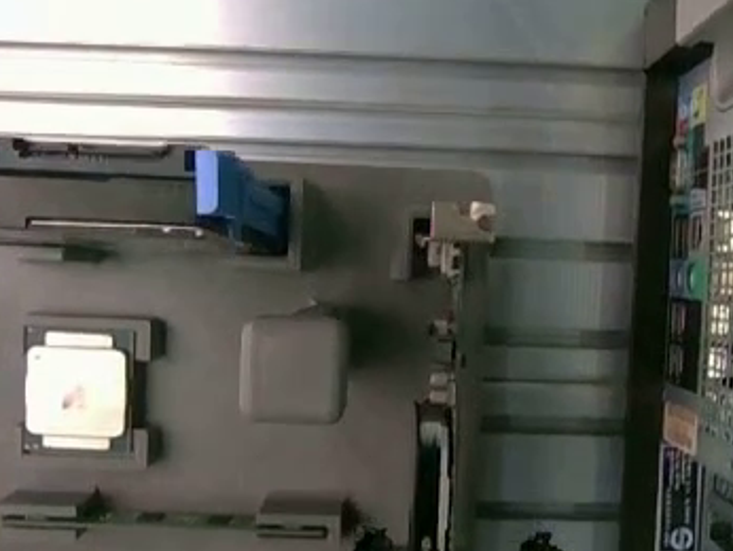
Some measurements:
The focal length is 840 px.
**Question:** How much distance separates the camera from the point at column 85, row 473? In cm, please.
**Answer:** About 37.1 cm.

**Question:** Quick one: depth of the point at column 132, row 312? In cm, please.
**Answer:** About 37.3 cm.

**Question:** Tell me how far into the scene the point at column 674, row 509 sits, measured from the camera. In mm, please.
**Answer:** About 355 mm.

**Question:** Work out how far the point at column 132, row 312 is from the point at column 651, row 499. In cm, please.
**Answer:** About 24.3 cm.

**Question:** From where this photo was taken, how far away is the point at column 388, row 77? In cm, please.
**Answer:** About 37.7 cm.

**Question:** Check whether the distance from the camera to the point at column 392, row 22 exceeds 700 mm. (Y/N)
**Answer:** N.

